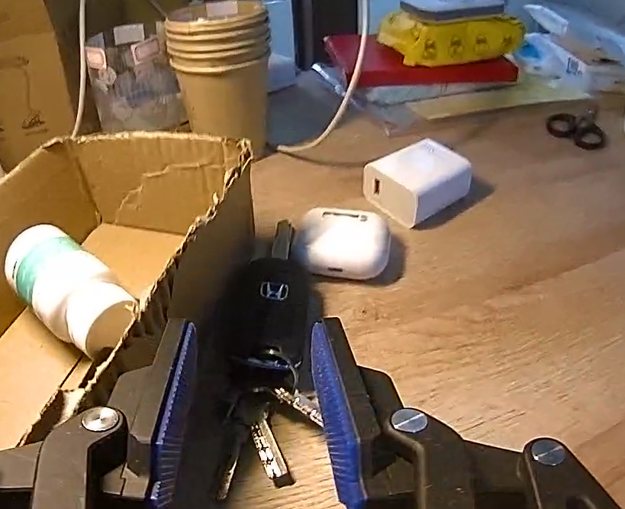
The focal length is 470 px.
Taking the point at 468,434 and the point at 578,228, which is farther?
the point at 578,228

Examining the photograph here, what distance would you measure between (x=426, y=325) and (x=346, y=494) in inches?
6.33

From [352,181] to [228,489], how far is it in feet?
0.728

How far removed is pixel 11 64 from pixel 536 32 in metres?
0.558

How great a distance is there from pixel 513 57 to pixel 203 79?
32.9 cm

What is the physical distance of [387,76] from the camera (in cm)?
39.4

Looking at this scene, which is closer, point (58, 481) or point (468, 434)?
point (58, 481)

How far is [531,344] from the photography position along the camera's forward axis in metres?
0.217

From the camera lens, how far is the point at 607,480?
0.518 feet

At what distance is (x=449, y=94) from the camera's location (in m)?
0.418

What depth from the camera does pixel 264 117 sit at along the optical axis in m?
0.336

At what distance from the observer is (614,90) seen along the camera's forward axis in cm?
43.8

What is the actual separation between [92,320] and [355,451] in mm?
144

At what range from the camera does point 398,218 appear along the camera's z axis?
29.1 centimetres

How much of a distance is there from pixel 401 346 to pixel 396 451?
0.145 meters

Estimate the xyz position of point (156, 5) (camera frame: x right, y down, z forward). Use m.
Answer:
(-0.145, -0.238, 0.388)

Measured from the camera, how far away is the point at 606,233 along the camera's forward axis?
275 mm

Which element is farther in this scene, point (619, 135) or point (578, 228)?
point (619, 135)

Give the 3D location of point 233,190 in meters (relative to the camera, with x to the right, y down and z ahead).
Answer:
(-0.035, -0.028, 0.205)

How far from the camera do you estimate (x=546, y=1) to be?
6.391 feet

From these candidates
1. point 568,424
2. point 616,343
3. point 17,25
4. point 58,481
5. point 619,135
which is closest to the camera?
point 58,481

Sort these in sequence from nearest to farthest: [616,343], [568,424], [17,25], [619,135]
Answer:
[568,424], [616,343], [17,25], [619,135]

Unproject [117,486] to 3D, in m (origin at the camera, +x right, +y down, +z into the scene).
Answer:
(-0.031, 0.040, 0.068)
